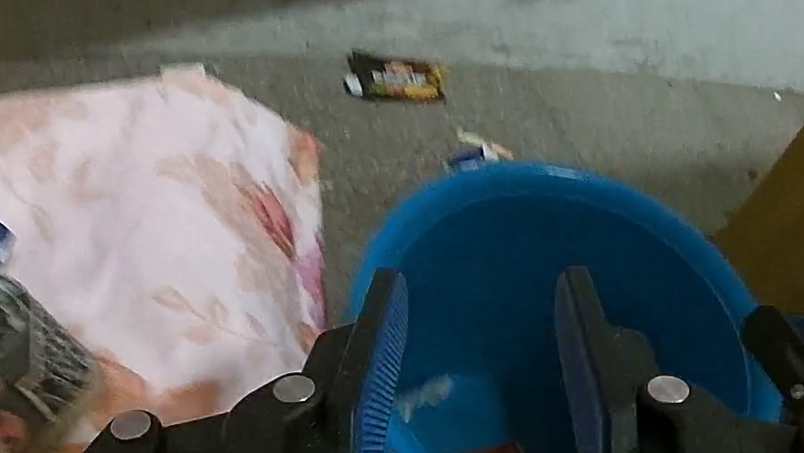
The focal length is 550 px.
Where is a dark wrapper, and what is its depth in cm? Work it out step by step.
Position in the image: (395, 78)
Edges: (345, 73), (445, 88)
Size in the image = √((445 − 345)² + (88 − 73)²) = 101 px
True size ≈ 22.2 cm
Distance = focal length × true size / size in the image = 550 × 22.2 / 101 = 120.9 cm
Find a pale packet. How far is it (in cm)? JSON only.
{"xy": [427, 391], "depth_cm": 46.2}
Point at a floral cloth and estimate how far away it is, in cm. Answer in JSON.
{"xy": [159, 187], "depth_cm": 21.6}
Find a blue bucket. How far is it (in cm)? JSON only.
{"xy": [516, 174], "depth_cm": 36.9}
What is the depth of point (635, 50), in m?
1.496
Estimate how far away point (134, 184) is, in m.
0.212
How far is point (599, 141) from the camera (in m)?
1.260
